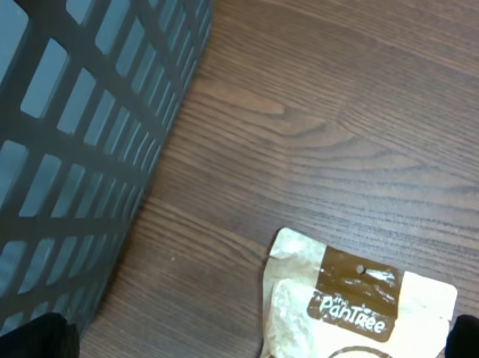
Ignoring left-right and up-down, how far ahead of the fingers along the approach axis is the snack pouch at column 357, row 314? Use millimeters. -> 160 millimeters.
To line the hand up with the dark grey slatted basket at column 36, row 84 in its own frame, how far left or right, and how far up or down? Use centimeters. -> Left by 7.1 centimeters / up by 5.5 centimeters.
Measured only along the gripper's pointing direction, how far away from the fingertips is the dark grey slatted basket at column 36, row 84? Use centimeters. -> 5.8 centimeters.
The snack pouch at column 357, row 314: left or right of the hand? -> Right.
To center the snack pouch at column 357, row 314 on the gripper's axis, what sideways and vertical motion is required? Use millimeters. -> Right by 88 millimeters / down by 140 millimeters.
